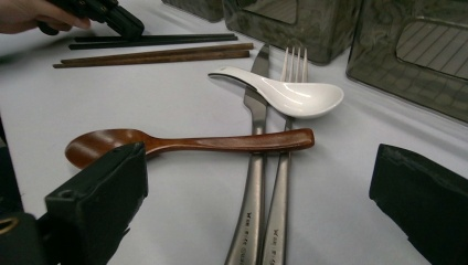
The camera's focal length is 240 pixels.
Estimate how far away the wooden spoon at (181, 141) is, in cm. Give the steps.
Physical span ≈ 17.6 cm
Opposite edges: (65, 151), (311, 130)
Span in pixels = √((311 - 65)² + (151 - 130)²) = 247 px
Distance from the camera = focal length · physical span / span in pixels = 240 · 17.6 / 247 = 17.1 cm
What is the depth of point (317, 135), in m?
0.176
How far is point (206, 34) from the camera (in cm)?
29.8
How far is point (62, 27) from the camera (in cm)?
31.3
